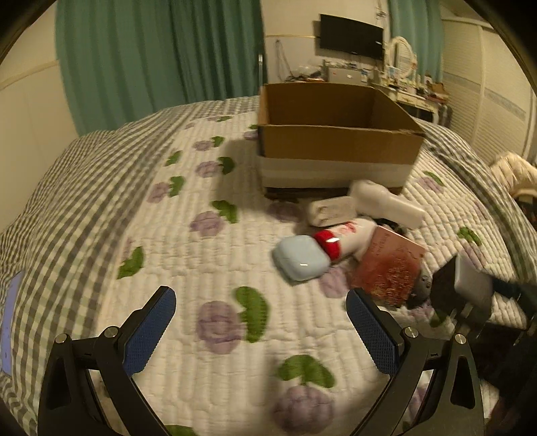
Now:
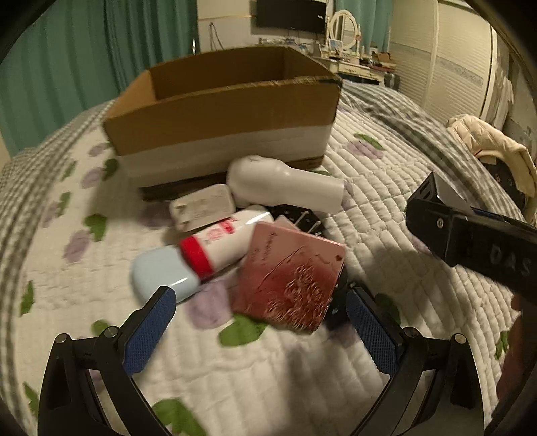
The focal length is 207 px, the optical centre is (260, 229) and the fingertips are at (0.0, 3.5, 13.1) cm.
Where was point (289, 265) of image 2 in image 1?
[393, 257]
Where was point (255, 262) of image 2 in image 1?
[372, 253]
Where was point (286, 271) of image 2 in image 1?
[390, 261]
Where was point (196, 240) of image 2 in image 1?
[332, 233]
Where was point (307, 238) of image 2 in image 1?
[406, 241]
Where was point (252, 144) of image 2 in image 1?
[366, 171]
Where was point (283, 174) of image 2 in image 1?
[388, 197]
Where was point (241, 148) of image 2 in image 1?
[358, 173]
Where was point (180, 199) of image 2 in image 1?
[318, 201]
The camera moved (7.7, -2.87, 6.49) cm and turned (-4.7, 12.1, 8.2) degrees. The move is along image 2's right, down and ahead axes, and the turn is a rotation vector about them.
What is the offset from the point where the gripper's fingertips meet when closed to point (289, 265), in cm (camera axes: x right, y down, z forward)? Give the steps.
In image 1: (393, 257)
Lens distortion: too large to triangulate
Depth by eye ≈ 13.8 cm
Right of the camera = (x - centre x) · depth / focal length = (289 - 260) · 13.8 / 207 = 1.9 cm
Down from the camera = (y - centre y) · depth / focal length = (265 - 229) · 13.8 / 207 = 2.4 cm
Offset = (right, down, depth) - fingertips = (1.9, 2.4, 13.8) - (0.0, 3.5, 13.1) = (1.9, -1.1, 0.7) cm
Is that point where the fingertips would close? maybe
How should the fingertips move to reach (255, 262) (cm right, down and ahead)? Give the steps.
In image 1: (372, 253)
Lens distortion: too large to triangulate
Depth by eye ≈ 14.1 cm
Right of the camera = (x - centre x) · depth / focal length = (255 - 260) · 14.1 / 207 = -0.3 cm
Down from the camera = (y - centre y) · depth / focal length = (262 - 229) · 14.1 / 207 = 2.2 cm
Offset = (right, down, depth) - fingertips = (-0.3, 2.2, 14.1) - (0.0, 3.5, 13.1) = (-0.3, -1.3, 1.0) cm
Is that point where the fingertips would close? maybe
